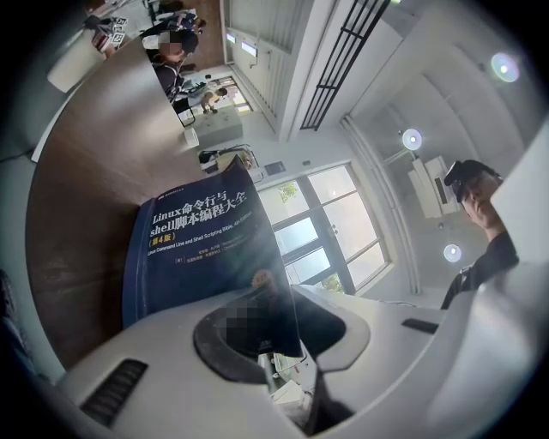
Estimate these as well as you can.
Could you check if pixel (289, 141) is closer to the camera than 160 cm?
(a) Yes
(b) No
(b)
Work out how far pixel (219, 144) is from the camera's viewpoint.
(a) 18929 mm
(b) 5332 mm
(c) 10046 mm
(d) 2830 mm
(d)
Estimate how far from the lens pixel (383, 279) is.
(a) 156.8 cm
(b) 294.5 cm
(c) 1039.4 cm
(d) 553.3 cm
(b)
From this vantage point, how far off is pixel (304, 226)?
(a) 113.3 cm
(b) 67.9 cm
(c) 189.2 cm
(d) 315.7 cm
(d)
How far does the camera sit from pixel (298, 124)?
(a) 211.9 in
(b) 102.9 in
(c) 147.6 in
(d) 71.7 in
(b)
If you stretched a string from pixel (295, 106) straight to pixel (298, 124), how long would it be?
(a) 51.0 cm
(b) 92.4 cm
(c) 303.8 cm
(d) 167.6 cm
(a)
